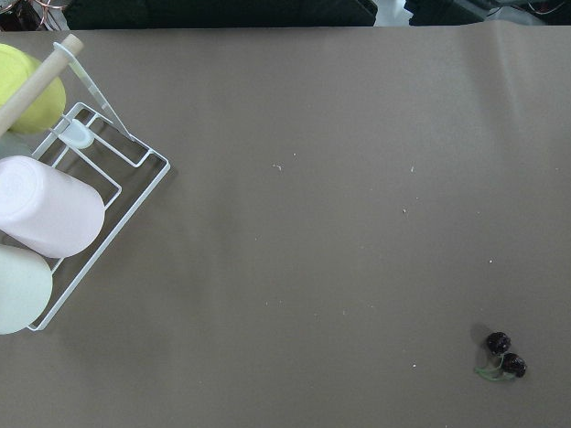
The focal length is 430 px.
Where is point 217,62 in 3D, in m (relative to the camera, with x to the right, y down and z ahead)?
(-0.086, -0.191, 0.537)

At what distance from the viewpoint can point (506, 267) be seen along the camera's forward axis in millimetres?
506

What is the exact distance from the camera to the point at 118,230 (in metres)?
0.476

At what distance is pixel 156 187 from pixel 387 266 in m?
0.283

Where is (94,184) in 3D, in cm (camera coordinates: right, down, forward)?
(-21.8, -3.4, 48.7)

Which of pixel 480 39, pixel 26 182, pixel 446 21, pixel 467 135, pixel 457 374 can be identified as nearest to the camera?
pixel 26 182

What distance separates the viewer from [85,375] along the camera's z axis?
44.0cm

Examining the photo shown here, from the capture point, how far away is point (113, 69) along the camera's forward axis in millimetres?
523

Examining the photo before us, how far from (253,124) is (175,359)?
284 millimetres

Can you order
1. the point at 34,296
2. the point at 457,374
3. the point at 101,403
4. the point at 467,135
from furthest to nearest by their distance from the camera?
the point at 467,135
the point at 457,374
the point at 101,403
the point at 34,296

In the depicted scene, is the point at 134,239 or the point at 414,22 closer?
the point at 134,239

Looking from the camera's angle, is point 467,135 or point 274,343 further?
point 467,135

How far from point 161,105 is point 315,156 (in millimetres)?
197

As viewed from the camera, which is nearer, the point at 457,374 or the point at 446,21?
the point at 457,374

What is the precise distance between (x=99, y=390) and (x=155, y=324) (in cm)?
8.5

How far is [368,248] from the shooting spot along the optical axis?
497 millimetres

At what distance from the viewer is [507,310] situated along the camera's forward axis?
1.619ft

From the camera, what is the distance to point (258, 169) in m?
0.508

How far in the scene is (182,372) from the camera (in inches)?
17.65

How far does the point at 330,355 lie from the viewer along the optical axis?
46.5 cm

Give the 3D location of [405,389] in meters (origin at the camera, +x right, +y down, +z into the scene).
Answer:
(0.131, 0.191, 0.464)

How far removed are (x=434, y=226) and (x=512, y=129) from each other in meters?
0.175

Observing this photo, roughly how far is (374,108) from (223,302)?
303 mm
